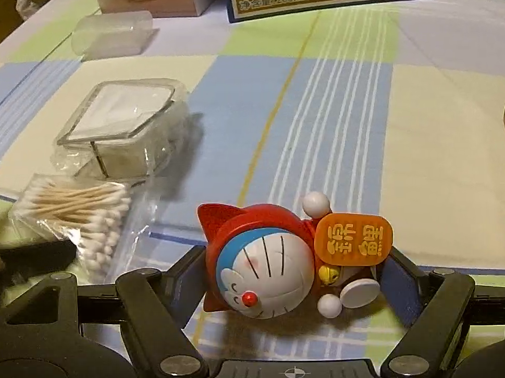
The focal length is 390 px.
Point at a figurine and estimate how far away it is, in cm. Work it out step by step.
Pixel: (267, 256)
Edges: (205, 256), (386, 254)
Size in the image = sqrt((386 - 205)^2 + (256 - 254)^2) = 181 px
Physical size ≈ 5.9 cm
Depth = focal length * physical size / size in the image = 390 * 5.9 / 181 = 12.7 cm
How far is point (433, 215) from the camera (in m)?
0.19
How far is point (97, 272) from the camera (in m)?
0.18
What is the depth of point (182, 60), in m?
0.32
